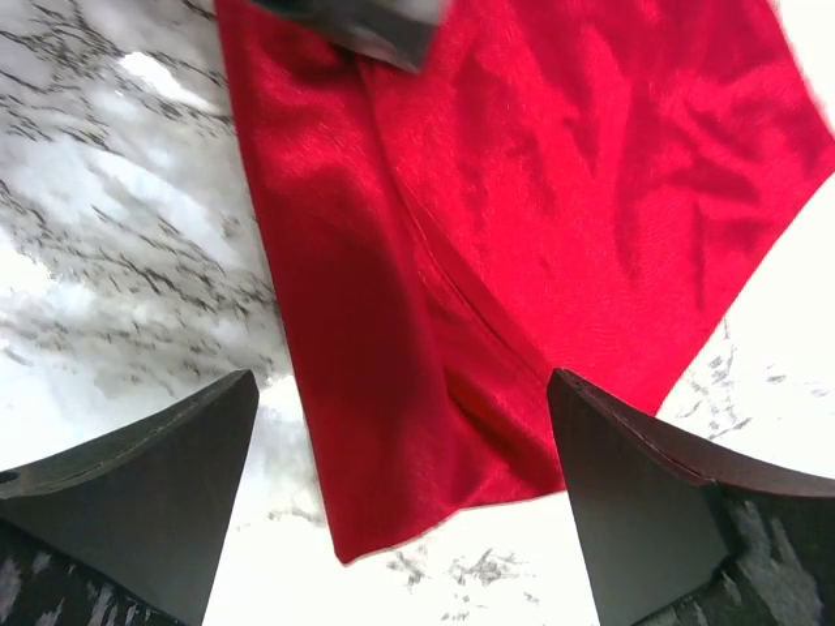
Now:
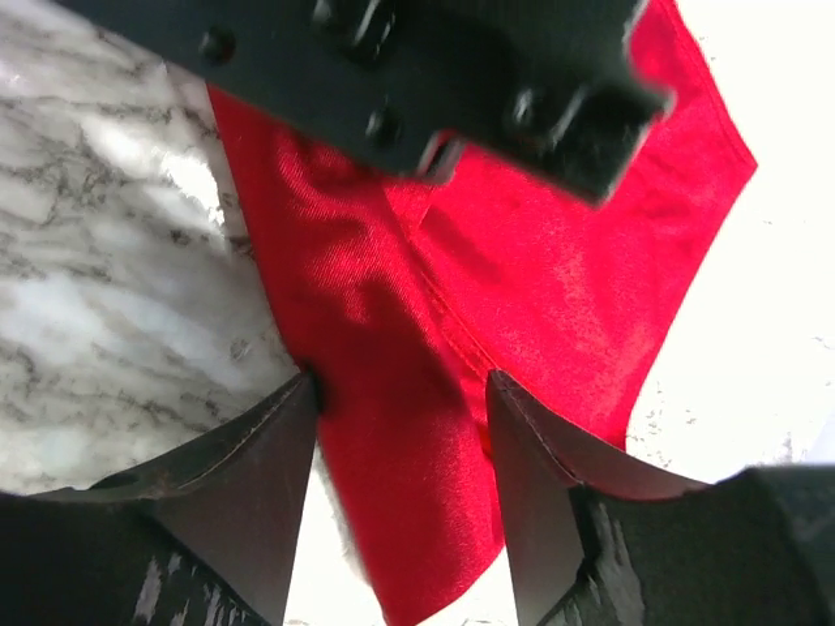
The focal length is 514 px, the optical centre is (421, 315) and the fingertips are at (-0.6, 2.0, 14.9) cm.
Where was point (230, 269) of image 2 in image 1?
[220, 147]
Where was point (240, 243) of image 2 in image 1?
[228, 121]
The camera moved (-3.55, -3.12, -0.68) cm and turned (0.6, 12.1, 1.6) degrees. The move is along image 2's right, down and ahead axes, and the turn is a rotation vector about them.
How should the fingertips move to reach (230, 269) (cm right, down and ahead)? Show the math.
In image 1: (220, 147)
Lens distortion: small
Without the rotation = (220, 147) rotated by (-0.6, -12.1, -1.6) degrees = (77, 142)
Parallax in x = 77 - 230 = -153 px
Pixels from centre = 77 - 421 = -344 px
Depth = (focal length · move right - pixels from centre · move ahead) / parallax = (514 · (-3.55) - (-344) · (-0.68)) / (-153) = (-1824.7 - 233.92) / (-153) = -2058.62 / (-153) = 13.5 cm
Right of the camera = (x - centre x) · depth / focal length = (230 - 421) · 13.5 / 514 = -5.0 cm
Down from the camera = (y - centre y) · depth / focal length = (269 - 315) · 13.5 / 514 = -1.2 cm
Offset = (right, down, depth) - fingertips = (-5.0, -1.2, 13.5) - (-0.6, 2.0, 14.9) = (-4.4, -3.2, -1.4) cm
Is that point where the fingertips would close? no
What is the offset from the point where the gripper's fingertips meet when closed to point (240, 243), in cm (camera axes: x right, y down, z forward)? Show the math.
In image 1: (228, 121)
Lens distortion: small
Without the rotation = (228, 121) rotated by (-0.6, -12.1, -1.6) degrees = (86, 113)
Parallax in x = 86 - 240 = -154 px
Pixels from centre = 86 - 421 = -335 px
Depth = (focal length · move right - pixels from centre · move ahead) / parallax = (514 · (-3.55) - (-335) · (-0.68)) / (-154) = (-1824.7 - 227.8) / (-154) = -2052.5 / (-154) = 13.3 cm
Right of the camera = (x - centre x) · depth / focal length = (240 - 421) · 13.3 / 514 = -4.7 cm
Down from the camera = (y - centre y) · depth / focal length = (243 - 315) · 13.3 / 514 = -1.9 cm
Offset = (right, down, depth) - fingertips = (-4.7, -1.9, 13.3) - (-0.6, 2.0, 14.9) = (-4.1, -3.9, -1.6) cm
Is that point where the fingertips would close? no
